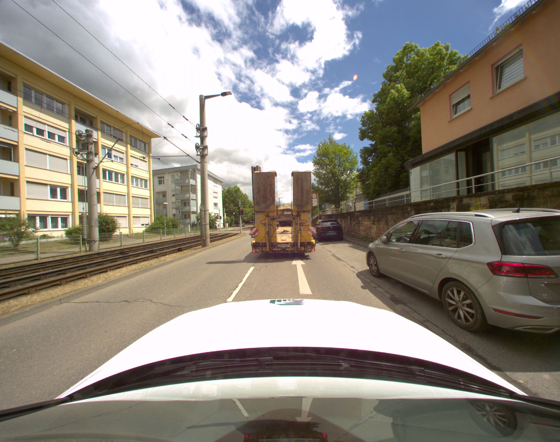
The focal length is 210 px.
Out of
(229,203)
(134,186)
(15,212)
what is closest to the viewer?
(15,212)

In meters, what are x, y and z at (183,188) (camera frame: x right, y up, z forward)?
(-22.03, 6.73, 46.21)

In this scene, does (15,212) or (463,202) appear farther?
(15,212)

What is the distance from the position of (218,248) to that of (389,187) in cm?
1358

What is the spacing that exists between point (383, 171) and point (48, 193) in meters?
28.0

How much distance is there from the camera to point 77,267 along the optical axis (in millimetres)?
8179

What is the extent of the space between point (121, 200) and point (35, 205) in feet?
27.6

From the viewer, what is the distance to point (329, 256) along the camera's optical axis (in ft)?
28.5

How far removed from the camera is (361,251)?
9.68 meters

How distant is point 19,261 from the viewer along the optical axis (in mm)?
9936

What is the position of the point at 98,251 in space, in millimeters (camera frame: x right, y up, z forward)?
(-12056, -2042, 13627)

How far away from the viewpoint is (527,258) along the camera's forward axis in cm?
231

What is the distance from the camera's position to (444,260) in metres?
3.06

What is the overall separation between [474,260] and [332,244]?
398 inches

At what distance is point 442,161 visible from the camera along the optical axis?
410 inches

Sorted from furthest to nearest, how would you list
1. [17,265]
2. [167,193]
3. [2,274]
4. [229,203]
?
1. [229,203]
2. [167,193]
3. [17,265]
4. [2,274]

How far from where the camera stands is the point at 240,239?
18121 millimetres

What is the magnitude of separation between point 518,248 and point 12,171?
27173mm

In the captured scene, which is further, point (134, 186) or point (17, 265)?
point (134, 186)

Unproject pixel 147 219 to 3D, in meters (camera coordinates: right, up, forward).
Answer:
(-19.28, 0.03, 29.67)

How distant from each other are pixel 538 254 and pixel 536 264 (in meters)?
0.11

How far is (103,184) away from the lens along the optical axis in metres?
23.3

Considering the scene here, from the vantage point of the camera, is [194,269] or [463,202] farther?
[194,269]
